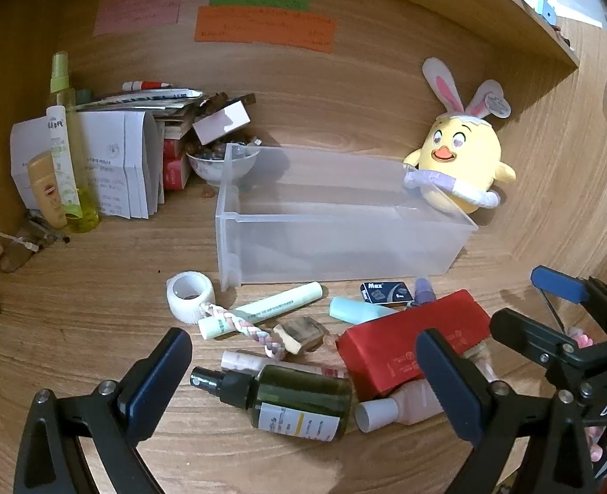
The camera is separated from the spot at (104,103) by 22.9 centimeters.
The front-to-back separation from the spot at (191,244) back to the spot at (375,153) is 20.1 centimeters.
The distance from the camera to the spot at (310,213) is 35.4 centimeters.
